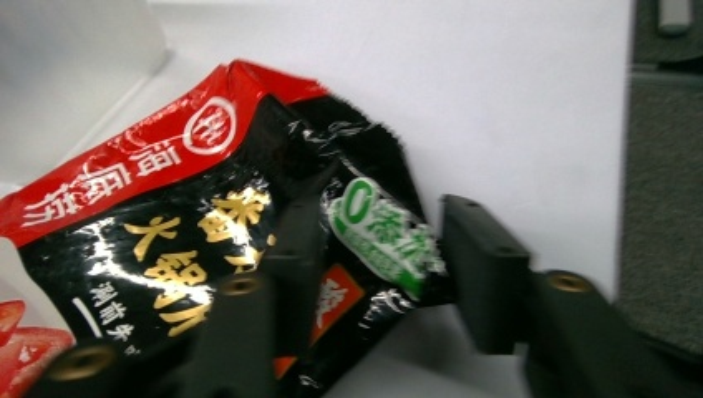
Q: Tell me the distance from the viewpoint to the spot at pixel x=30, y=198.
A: around 140 millimetres
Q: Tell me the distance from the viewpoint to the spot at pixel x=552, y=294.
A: around 65 millimetres
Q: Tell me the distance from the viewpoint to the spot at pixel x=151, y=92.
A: around 226 millimetres
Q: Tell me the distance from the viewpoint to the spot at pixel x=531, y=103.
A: around 160 millimetres
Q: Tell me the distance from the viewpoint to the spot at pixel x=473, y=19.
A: around 201 millimetres
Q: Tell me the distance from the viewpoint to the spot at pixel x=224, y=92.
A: around 156 millimetres
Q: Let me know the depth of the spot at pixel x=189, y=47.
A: around 246 millimetres
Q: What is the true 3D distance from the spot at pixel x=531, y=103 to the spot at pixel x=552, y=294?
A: around 121 millimetres
